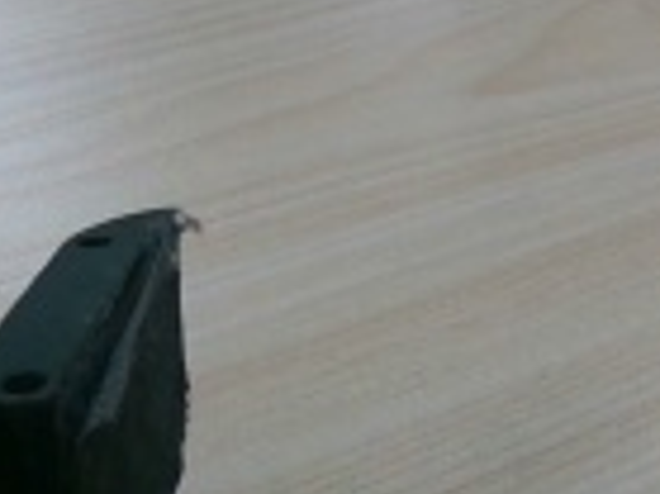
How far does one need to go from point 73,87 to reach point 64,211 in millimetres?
45

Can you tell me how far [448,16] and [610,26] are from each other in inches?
1.60

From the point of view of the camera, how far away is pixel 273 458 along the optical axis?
156 millimetres

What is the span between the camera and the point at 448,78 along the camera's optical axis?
0.237 meters

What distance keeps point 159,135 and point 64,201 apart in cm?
2.7

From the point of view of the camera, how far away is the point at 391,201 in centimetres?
20.3

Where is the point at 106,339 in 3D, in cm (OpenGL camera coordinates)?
(-1.7, -0.7, -8.1)

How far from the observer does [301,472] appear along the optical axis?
154 millimetres

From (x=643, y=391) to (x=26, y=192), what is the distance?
12.2 centimetres

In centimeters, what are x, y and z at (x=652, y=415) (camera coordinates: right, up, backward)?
(5.1, -2.6, -16.1)

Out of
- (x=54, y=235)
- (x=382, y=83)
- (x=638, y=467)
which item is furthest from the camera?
(x=382, y=83)

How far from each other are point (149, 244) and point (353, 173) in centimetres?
11.8

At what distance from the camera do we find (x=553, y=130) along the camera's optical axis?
0.220 m

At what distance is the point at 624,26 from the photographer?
0.837 feet

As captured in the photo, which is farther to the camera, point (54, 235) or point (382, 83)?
point (382, 83)

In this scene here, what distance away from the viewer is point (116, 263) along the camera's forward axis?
0.298 ft

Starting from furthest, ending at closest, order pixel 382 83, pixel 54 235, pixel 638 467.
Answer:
pixel 382 83 > pixel 54 235 > pixel 638 467

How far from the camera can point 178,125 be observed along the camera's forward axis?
0.733 feet

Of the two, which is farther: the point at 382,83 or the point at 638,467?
the point at 382,83

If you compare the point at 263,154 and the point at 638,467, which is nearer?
the point at 638,467

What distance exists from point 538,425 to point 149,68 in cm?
13.1

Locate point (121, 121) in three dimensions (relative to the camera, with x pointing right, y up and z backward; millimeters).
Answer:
(-45, 27, -224)

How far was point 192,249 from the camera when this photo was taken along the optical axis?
192 mm
